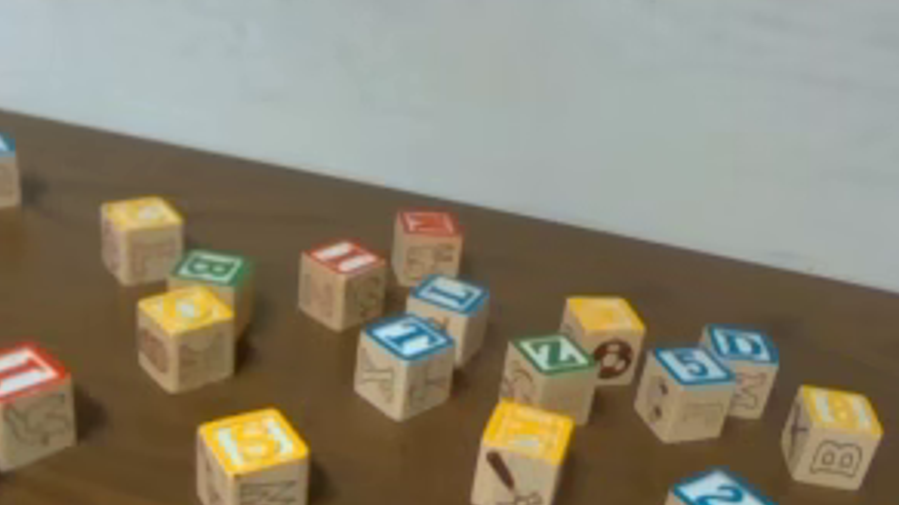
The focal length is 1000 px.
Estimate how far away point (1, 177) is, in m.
0.52
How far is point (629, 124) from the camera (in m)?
0.59
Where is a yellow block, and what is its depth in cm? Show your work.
Location: (524, 432)
Opposite edges: (490, 422), (568, 441)
Apparent size = √((568 - 490)² + (441 - 422)²) = 80 px
Actual size ≈ 3.0 cm
Depth = focal length × actual size / apparent size = 1000 × 3.0 / 80 = 37.5 cm
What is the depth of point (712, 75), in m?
0.57
